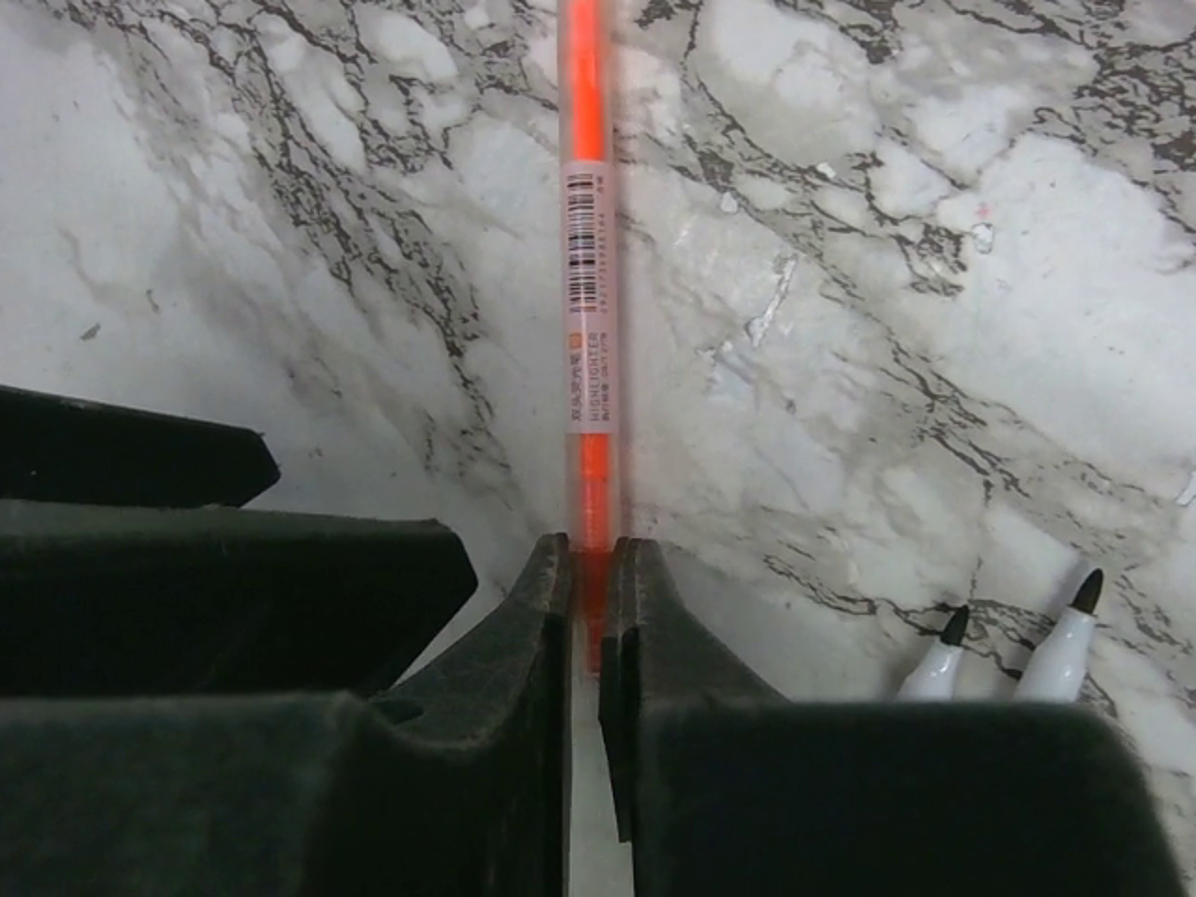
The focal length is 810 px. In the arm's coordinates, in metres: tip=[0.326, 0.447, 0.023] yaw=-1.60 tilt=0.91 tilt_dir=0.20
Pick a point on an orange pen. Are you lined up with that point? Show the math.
Orange pen: at (585, 430)
Where the gripper would land, going straight down: (611, 550)
Error right in the image ~ -0.003 m
Error up in the image ~ 0.022 m
Image right, in the arm's axes = (cos(yaw), sin(yaw)) = (cos(-1.60), sin(-1.60)) = (-0.029, -1.000)
Image up, in the arm's axes = (-sin(yaw), cos(yaw)) = (1.000, -0.029)
Move = error right * image right + error up * image up = -0.003 * (-0.029, -1.000) + 0.022 * (1.000, -0.029) = (0.022, 0.002) m
Target = tip + move = (0.326, 0.447) + (0.022, 0.002) = (0.348, 0.449) m
Distance to move = sqrt(0.022**2 + 0.002**2) = 0.022 m
Lined up (within 0.02 m)? 0.022 >= 0.02, so no
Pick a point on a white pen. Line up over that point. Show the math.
White pen: at (1054, 673)
Where the gripper would land, going straight down: (611, 550)
Error right in the image ~ 0.076 m
Error up in the image ~ -0.018 m
Image right, in the arm's axes = (cos(yaw), sin(yaw)) = (cos(-1.60), sin(-1.60)) = (-0.029, -1.000)
Image up, in the arm's axes = (-sin(yaw), cos(yaw)) = (1.000, -0.029)
Move = error right * image right + error up * image up = 0.076 * (-0.029, -1.000) + (-0.018) * (1.000, -0.029) = (-0.020, -0.075) m
Target = tip + move = (0.326, 0.447) + (-0.020, -0.075) = (0.306, 0.372) m
Distance to move = sqrt((-0.020)**2 + (-0.075)**2) = 0.078 m
Lined up already (within 0.02 m)? 0.078 >= 0.02, so no
